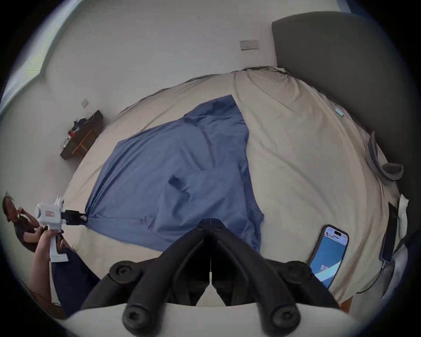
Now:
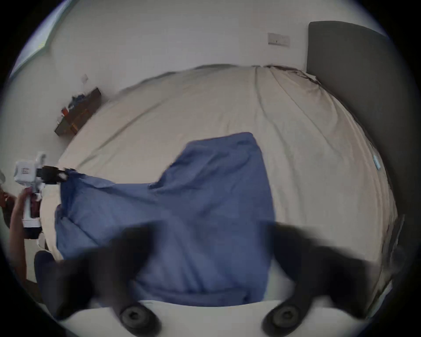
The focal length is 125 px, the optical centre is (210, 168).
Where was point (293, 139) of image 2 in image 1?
[260, 110]
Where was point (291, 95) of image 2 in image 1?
[260, 87]
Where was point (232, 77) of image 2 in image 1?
[216, 84]
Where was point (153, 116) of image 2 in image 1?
[163, 118]
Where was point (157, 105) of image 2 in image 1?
[164, 112]
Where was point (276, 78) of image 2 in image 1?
[250, 77]
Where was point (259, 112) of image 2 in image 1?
[237, 102]
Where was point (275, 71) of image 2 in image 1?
[250, 72]
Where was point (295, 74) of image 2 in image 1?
[267, 70]
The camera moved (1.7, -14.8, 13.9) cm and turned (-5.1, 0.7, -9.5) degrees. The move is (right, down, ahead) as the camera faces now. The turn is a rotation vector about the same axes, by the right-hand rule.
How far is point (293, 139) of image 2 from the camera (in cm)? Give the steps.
In image 1: (260, 110)
Lens distortion: too large to triangulate
Estimated depth ≈ 25.4 cm
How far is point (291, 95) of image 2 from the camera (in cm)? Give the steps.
In image 1: (260, 87)
Lens distortion: too large to triangulate
Estimated depth ≈ 37.6 cm
